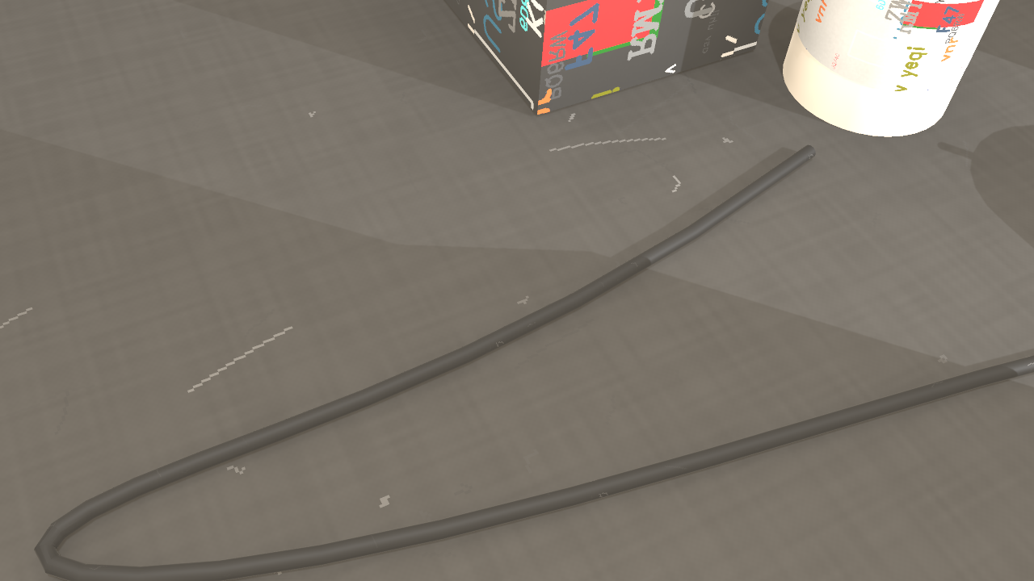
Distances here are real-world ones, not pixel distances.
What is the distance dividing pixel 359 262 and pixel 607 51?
8.6 centimetres

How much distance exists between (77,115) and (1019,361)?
0.230 metres

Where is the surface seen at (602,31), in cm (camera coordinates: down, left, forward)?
(-6.5, -2.1, 24.9)

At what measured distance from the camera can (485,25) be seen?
271mm

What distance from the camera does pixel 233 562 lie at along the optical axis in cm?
17.4

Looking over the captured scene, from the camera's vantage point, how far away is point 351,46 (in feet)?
0.907

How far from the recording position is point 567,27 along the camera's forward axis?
0.243 m

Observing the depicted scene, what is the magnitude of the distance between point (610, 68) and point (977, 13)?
0.291 ft

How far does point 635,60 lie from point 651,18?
12 mm

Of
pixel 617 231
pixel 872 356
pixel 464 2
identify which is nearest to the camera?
pixel 872 356

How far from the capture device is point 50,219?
0.229 m

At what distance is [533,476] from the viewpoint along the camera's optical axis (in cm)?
19.2

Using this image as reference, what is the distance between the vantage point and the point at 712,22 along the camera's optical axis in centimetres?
26.7

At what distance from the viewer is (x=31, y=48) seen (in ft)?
0.881

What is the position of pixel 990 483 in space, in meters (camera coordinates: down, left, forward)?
(0.038, -0.094, 0.196)

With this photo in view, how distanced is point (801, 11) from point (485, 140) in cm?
9.1

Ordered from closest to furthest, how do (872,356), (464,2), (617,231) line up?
(872,356) → (617,231) → (464,2)

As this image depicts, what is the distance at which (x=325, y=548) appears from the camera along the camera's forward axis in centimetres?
17.7

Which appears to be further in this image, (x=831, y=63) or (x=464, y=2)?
(x=464, y=2)

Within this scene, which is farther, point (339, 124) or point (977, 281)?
point (339, 124)

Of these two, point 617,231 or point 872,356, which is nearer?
point 872,356

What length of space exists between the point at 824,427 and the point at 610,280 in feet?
0.181

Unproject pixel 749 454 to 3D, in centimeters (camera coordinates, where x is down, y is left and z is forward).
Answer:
(3.2, -4.6, 19.6)
